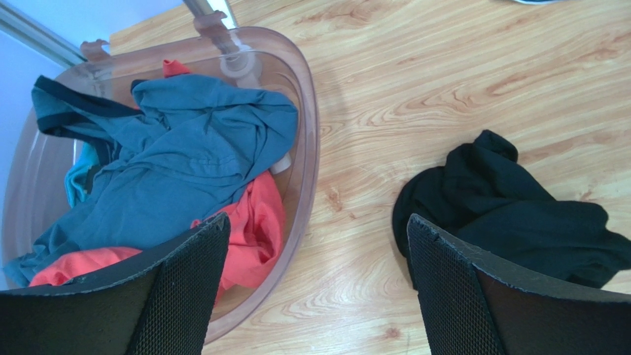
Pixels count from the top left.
Input: Does the distance from the fingertips to the red cloth near <257, 213>, in a straight line, come to at most 100 mm?
A: No B: Yes
Output: A
Input: Gripper stays still; the blue-grey garment near <189, 147> moves. Left or right in the image to align?
A: left B: right
Output: B
Input: Will the fingertips go beyond the blue-grey garment near <189, 147> if the gripper is pushed forward 440 mm?
A: Yes B: No
Output: A
Input: On screen, must the red cloth near <257, 213> move down or up to reach the blue-grey garment near <189, 147>?
A: up B: down
Output: A
